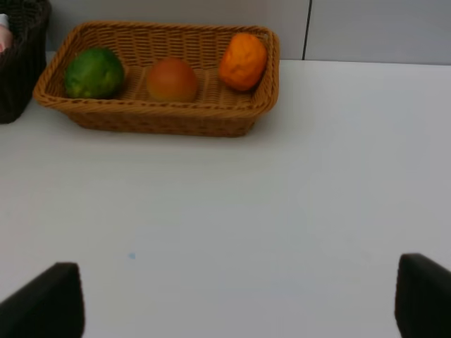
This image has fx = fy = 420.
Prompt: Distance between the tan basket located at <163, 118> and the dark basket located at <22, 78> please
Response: 21.1 cm

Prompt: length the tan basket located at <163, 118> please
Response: 30.1 cm

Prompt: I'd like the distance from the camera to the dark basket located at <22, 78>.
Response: 57.4 cm

